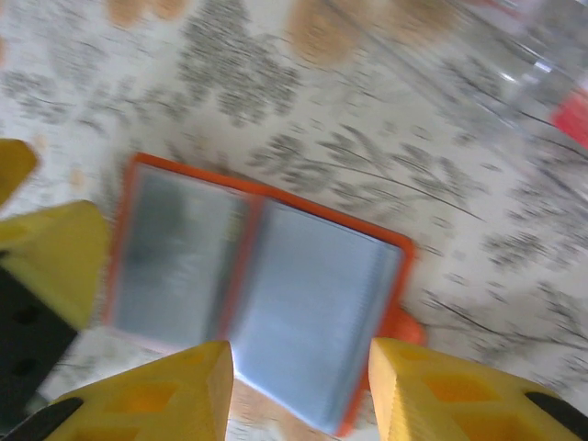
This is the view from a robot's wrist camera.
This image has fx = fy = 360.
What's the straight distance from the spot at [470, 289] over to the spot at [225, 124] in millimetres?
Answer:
143
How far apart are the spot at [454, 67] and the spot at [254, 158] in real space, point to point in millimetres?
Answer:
100
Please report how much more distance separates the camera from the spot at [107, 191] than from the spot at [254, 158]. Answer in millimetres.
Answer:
61
